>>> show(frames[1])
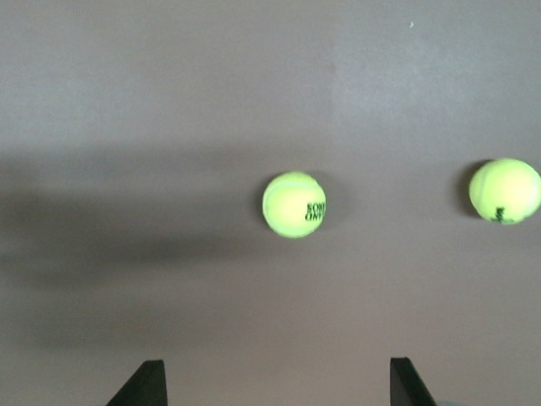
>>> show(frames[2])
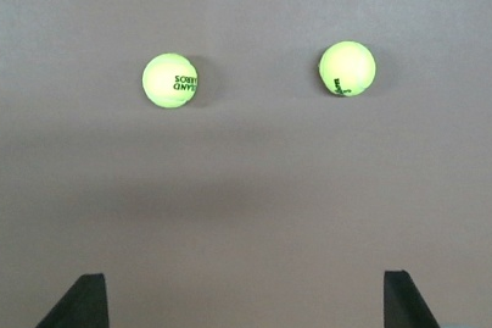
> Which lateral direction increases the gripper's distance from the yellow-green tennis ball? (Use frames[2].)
Left
